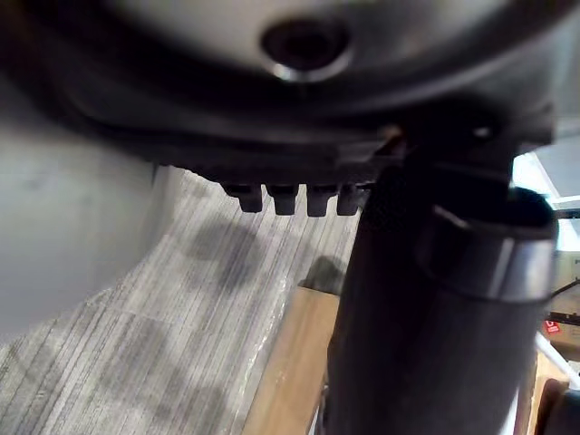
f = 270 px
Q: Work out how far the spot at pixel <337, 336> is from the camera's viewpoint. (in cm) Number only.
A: 7
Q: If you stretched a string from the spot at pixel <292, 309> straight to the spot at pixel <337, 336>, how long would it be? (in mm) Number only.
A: 711
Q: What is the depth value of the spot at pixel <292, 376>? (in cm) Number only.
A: 65
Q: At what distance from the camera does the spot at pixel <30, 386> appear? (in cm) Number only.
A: 48
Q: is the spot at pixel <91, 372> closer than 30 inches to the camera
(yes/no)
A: yes
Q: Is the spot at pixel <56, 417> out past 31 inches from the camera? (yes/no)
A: no
